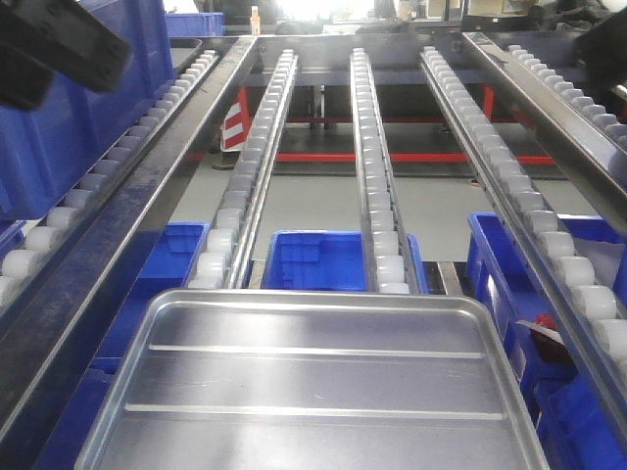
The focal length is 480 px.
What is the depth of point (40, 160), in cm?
44.4
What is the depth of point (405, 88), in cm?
104.4
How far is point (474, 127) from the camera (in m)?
0.667
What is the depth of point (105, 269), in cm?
36.4
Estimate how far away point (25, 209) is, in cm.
44.8
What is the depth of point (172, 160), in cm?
53.2
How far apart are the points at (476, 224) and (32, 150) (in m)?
0.930
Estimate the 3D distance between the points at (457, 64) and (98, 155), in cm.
79.6
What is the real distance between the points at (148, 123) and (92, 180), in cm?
18.5
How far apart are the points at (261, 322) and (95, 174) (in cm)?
33.7
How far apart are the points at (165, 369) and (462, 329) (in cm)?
20.1
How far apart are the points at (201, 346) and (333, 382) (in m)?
0.092
